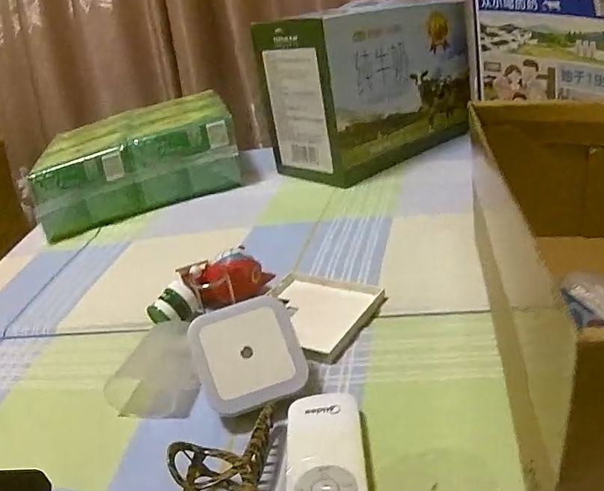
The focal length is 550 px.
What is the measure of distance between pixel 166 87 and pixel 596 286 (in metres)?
1.585

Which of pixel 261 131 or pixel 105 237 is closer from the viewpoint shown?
pixel 105 237

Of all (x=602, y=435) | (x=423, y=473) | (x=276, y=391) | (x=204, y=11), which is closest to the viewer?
(x=602, y=435)

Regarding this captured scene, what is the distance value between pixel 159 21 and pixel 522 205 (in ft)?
4.587

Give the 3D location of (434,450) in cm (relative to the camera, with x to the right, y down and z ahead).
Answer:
(7.1, 10.9, 28.1)

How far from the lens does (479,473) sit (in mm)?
260

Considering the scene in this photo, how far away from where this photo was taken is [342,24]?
1.909 feet

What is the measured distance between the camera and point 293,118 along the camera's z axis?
0.660 m

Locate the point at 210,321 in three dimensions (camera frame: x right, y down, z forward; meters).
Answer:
(-0.057, 0.045, 0.340)

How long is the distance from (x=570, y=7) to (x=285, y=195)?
1.339 feet

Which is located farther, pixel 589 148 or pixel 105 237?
pixel 105 237

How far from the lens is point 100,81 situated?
166.5cm

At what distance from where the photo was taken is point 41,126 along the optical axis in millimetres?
1748

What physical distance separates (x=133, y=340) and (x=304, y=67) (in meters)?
0.349

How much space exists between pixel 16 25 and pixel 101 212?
1366 mm

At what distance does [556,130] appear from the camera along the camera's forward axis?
0.427 meters

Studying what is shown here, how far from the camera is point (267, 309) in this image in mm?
346

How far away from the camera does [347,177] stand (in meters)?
0.644

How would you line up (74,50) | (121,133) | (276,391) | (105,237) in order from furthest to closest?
1. (74,50)
2. (121,133)
3. (105,237)
4. (276,391)

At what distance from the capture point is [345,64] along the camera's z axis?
0.600 m

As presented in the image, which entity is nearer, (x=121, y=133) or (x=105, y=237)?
(x=105, y=237)

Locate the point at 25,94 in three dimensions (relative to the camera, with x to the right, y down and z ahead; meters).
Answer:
(-0.936, -0.554, 1.704)

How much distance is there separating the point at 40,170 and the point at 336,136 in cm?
36.0
